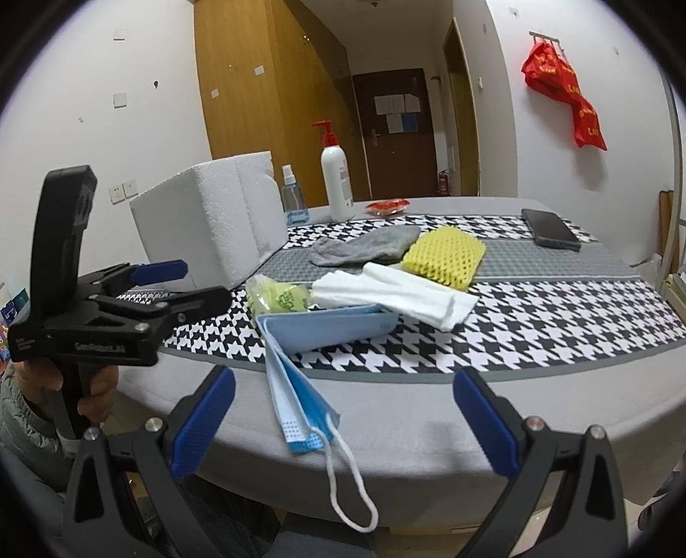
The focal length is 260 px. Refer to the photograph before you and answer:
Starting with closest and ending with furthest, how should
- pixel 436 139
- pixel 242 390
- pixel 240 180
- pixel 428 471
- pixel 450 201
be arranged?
pixel 428 471 → pixel 242 390 → pixel 240 180 → pixel 450 201 → pixel 436 139

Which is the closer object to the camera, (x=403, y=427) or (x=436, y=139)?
(x=403, y=427)

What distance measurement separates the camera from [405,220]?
1.438 ft

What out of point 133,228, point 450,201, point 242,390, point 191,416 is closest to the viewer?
point 191,416

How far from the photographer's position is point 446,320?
0.548ft

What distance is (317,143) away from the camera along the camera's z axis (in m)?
1.806

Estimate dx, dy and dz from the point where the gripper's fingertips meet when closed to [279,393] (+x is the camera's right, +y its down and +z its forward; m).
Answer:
(-0.038, 0.022, 0.011)

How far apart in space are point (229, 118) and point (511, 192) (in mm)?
1779

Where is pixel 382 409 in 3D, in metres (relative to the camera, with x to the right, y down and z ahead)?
(0.023, 0.070, 0.144)

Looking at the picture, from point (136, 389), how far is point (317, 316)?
0.638 feet

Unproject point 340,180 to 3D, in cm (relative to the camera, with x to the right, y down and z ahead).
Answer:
(-0.6, -20.4, 44.9)

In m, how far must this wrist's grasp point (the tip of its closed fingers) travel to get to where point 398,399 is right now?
0.047

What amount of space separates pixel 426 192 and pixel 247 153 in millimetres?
2962

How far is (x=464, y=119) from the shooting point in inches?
81.35

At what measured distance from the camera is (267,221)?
376 millimetres

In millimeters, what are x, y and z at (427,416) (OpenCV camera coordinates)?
(48, 71, 133)

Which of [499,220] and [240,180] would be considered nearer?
[240,180]

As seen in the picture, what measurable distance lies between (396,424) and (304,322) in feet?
0.285

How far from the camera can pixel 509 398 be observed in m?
0.127

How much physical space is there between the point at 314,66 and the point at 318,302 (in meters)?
2.428

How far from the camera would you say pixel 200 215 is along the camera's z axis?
260 mm

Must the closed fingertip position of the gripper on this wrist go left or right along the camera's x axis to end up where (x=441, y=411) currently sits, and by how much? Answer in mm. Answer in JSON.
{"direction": "right", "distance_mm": 56}

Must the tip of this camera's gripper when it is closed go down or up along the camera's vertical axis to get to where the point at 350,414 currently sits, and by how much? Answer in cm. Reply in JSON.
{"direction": "down", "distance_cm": 3.6}

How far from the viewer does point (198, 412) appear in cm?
7.4

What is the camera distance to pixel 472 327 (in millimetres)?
188

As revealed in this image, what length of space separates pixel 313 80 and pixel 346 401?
235.9 centimetres

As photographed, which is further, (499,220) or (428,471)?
(499,220)
